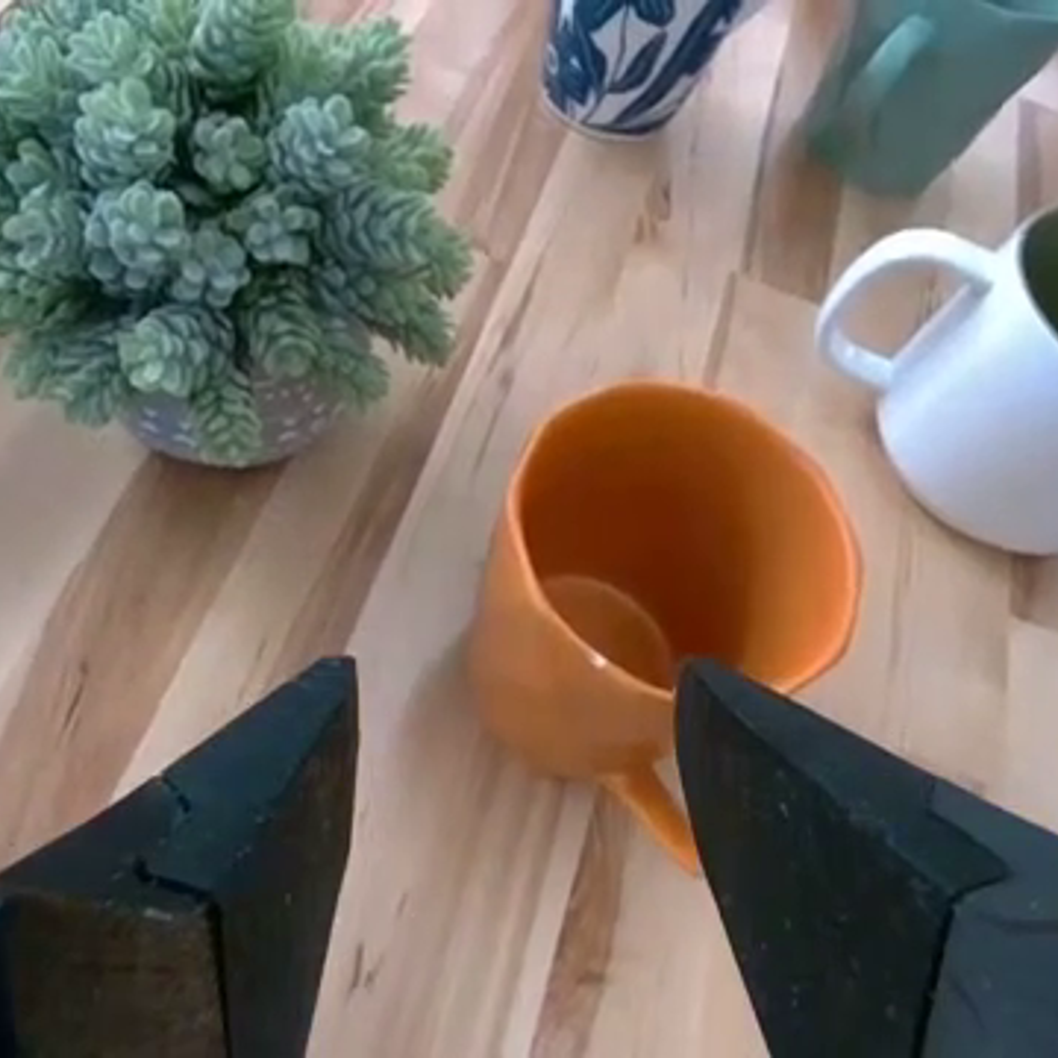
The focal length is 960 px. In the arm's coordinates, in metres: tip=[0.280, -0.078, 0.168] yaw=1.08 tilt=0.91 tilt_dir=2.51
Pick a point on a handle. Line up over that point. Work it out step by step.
Handle: pixel (912, 248)
Going straight down, the gripper lands at: (368, 943)
Error right in the image ≈ 0.167 m
Error up in the image ≈ 0.209 m
Image right, in the arm's axes = (cos(yaw), sin(yaw)) = (cos(1.08), sin(1.08)) = (0.471, 0.882)
Image up, in the arm's axes = (-sin(yaw), cos(yaw)) = (-0.882, 0.471)
Move = error right × image right + error up × image up = 0.167 × (0.471, 0.882) + 0.209 × (-0.882, 0.471) = (-0.106, 0.246) m
New position = tip + move = (0.280, -0.078) + (-0.106, 0.246) = (0.174, 0.168) m
Length of the move = √((-0.106)² + 0.246²) = 0.268 m
Lined up already (within 0.02 m)? 0.268 ≥ 0.02, so no
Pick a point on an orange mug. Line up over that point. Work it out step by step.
Orange mug: pixel (677, 542)
Going straight down, the gripper lands at: (368, 943)
Error right in the image ≈ 0.084 m
Error up in the image ≈ 0.107 m
Image right, in the arm's axes = (cos(yaw), sin(yaw)) = (cos(1.08), sin(1.08)) = (0.471, 0.882)
Image up, in the arm's axes = (-sin(yaw), cos(yaw)) = (-0.882, 0.471)
Move = error right × image right + error up × image up = 0.084 × (0.471, 0.882) + 0.107 × (-0.882, 0.471) = (-0.055, 0.124) m
New position = tip + move = (0.280, -0.078) + (-0.055, 0.124) = (0.225, 0.046) m
Length of the move = √((-0.055)² + 0.124²) = 0.136 m
Lined up already (within 0.02 m)? 0.136 ≥ 0.02, so no
